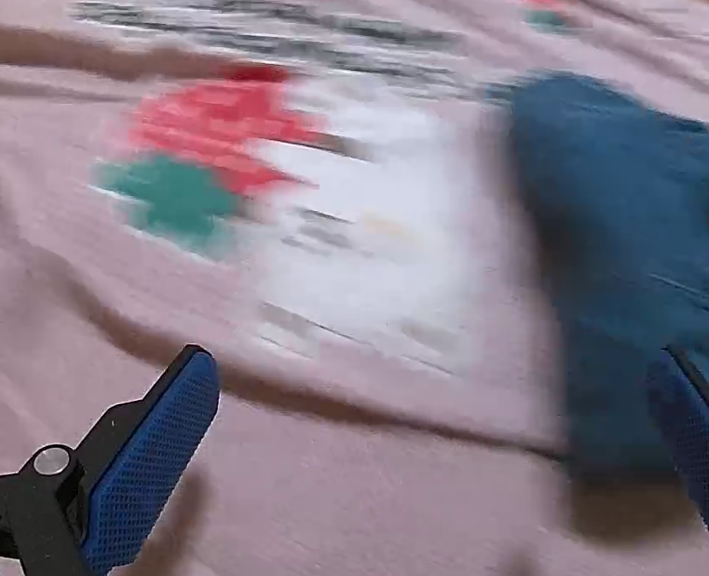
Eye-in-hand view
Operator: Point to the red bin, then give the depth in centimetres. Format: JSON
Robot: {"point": null, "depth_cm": null}
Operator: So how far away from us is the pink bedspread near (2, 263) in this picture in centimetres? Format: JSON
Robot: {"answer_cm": 15.2}
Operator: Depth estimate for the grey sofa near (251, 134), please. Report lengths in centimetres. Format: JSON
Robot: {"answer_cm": null}
